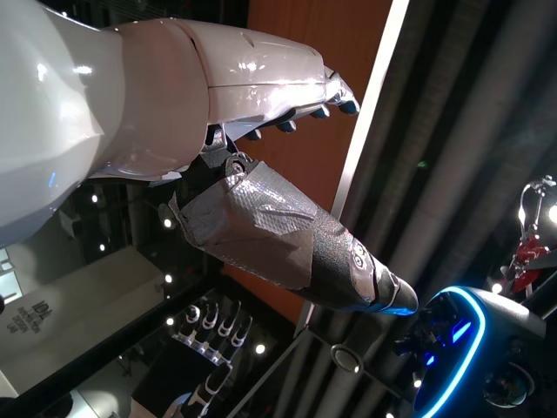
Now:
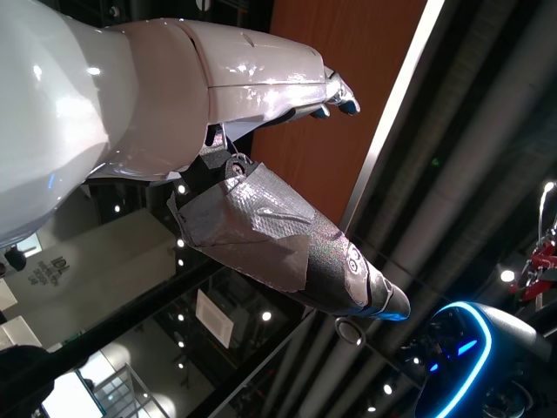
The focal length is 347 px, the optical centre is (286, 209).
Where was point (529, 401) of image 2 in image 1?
[531, 383]
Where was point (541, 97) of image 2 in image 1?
[511, 114]
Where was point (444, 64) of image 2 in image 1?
[417, 87]
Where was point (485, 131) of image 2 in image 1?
[462, 148]
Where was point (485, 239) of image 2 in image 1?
[473, 254]
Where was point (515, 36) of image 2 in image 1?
[480, 59]
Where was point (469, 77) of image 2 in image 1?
[442, 99]
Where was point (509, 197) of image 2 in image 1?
[492, 210]
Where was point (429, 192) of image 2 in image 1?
[414, 211]
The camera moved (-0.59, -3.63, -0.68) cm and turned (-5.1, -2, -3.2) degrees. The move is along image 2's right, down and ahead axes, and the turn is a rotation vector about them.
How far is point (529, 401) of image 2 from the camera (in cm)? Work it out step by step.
In image 1: (531, 383)
Lens distortion: small
With the camera's turn undone = (531, 383) rotated by (5.1, 2, 3.2) degrees = (530, 363)
Parallax in y = 363 - 401 = -38 px
Pixels from centre = 363 - 209 = 154 px
Depth = (focal length * move down - pixels from centre * move ahead) / parallax = (347 * (-3.63) - 154 * (-0.68)) / (-38) = (-1259.61 - (-104.72)) / (-38) = -1154.89 / (-38) = 30.4 cm
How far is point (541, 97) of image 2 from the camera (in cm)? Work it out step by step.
In image 1: (511, 114)
Lens distortion: small
With the camera's turn undone = (511, 114) rotated by (5.1, 2, 3.2) degrees = (541, 91)
Parallax in y = 91 - 97 = -6 px, too small to triangulate
Depth: about 208.5 cm
